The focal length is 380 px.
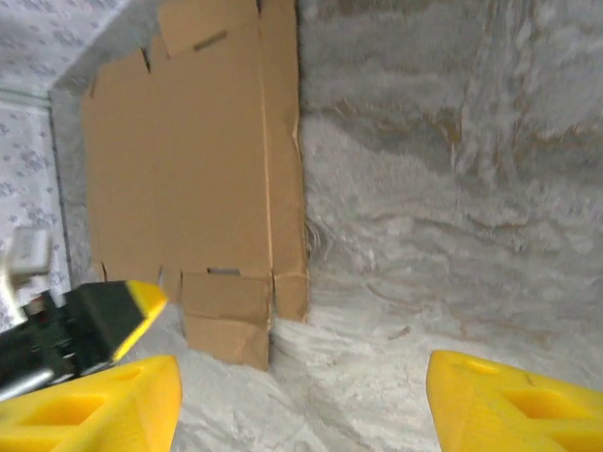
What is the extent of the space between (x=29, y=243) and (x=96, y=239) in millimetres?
384

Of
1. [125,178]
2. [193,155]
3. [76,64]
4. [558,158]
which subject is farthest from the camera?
[76,64]

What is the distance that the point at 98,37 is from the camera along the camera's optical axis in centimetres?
62.1

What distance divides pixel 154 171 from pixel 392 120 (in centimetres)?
35.9

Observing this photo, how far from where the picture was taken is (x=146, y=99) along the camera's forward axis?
1.774ft

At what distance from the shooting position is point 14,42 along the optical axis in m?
0.601

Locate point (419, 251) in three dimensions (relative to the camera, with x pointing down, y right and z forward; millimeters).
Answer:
(21, 97, 310)

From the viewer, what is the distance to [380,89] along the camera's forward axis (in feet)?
1.072

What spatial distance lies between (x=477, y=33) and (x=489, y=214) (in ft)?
0.442

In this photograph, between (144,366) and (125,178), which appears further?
(125,178)

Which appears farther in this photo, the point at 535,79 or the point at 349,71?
the point at 349,71

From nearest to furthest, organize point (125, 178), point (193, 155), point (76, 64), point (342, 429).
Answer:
point (342, 429) < point (193, 155) < point (125, 178) < point (76, 64)

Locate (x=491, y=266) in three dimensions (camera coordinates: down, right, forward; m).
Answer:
(0.030, 0.140, 0.278)

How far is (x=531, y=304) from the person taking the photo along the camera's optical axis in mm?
263

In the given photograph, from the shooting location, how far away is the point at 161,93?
51.9cm

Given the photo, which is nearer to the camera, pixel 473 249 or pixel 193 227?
pixel 473 249

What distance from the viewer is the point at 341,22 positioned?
34.7 cm

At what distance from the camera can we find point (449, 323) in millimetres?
297

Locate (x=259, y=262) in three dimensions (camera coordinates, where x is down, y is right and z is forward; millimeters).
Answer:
(40, -47, 418)

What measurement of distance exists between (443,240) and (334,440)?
225mm

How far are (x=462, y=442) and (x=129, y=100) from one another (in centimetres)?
61.7

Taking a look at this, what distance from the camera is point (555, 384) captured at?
71mm

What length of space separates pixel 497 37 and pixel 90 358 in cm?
37.4
